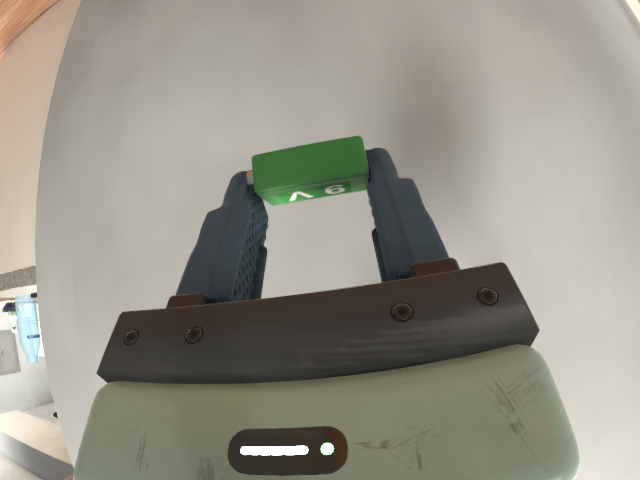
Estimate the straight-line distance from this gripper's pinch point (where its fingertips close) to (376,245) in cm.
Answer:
4.4

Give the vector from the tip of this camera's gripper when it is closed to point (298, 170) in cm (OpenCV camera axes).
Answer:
(-0.5, -0.2, -2.4)

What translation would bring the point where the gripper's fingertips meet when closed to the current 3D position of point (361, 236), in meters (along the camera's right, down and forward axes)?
(0.046, 0.021, 0.192)

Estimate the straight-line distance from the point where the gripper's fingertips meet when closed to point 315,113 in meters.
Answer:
0.248

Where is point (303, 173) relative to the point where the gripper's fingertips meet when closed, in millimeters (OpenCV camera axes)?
(-3, -1, -25)

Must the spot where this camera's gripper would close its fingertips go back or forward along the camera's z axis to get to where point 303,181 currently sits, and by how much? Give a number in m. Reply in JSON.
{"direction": "back", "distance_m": 0.025}

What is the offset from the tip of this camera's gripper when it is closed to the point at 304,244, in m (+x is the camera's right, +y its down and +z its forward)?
(-0.013, 0.030, 0.202)

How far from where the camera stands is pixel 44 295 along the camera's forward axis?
16.83 inches

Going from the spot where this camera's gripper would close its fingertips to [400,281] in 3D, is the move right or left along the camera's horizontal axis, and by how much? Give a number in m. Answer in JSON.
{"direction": "right", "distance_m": 0.020}

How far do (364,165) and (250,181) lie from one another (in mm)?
47

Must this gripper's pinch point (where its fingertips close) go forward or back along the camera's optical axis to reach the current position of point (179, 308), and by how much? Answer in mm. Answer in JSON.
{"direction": "back", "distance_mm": 79}

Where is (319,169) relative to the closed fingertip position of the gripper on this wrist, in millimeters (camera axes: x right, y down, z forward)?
(3, -2, -25)

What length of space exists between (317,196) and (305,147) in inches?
0.98

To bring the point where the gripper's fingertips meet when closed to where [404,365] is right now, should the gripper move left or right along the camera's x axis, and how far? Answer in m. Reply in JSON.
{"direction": "right", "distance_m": 0.018}

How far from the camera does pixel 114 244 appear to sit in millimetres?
403

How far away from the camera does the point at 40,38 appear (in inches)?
24.63

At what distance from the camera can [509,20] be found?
0.336m

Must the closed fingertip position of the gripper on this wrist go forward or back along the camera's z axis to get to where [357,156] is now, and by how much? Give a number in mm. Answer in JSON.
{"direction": "back", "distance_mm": 27}

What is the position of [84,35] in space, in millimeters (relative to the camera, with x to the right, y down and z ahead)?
(-503, -437, 491)

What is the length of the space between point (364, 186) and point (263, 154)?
4.5 cm
